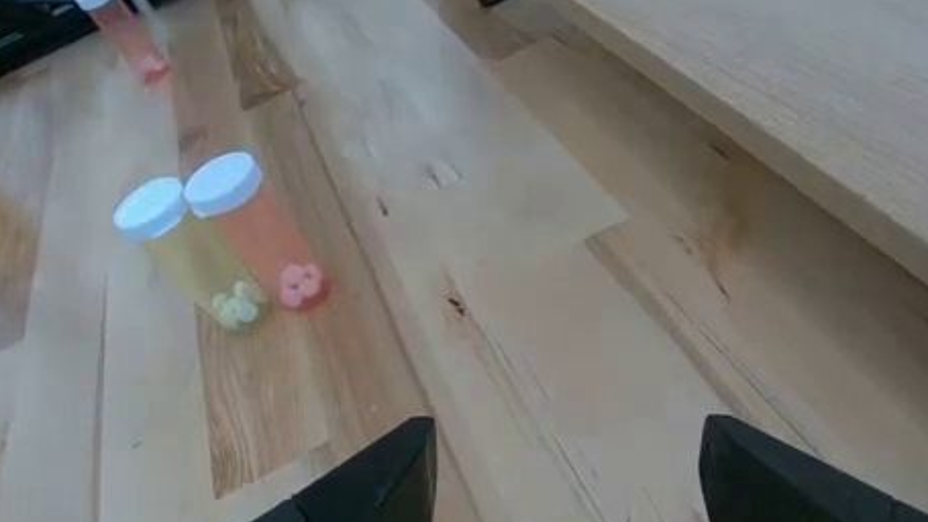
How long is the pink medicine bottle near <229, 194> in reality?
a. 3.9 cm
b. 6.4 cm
b
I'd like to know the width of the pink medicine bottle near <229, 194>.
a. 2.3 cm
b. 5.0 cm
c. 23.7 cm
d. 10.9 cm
a
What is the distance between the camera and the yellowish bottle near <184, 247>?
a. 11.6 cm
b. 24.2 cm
b
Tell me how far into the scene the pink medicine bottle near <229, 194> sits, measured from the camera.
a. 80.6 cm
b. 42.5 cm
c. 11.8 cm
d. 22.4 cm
d
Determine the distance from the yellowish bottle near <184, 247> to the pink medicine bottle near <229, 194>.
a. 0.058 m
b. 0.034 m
b
